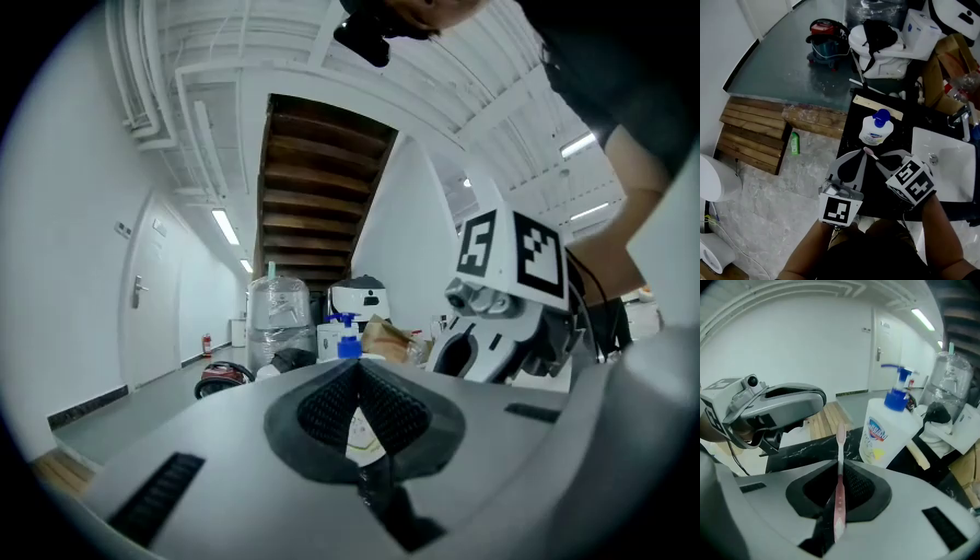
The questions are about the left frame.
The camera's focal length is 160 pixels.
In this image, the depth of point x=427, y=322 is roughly 126 cm.
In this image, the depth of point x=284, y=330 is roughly 117 cm.
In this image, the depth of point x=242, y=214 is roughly 242 cm.
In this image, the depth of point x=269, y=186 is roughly 148 cm.
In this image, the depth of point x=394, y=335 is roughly 108 cm.
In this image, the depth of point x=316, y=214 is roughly 186 cm.
